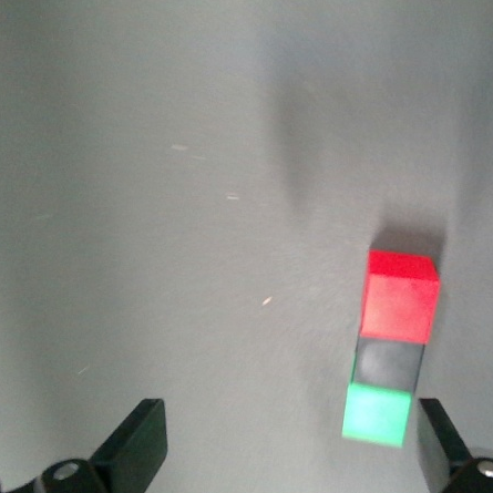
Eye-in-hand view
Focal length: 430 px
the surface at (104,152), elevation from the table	0 mm
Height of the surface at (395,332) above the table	30 mm
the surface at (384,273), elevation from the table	28 mm
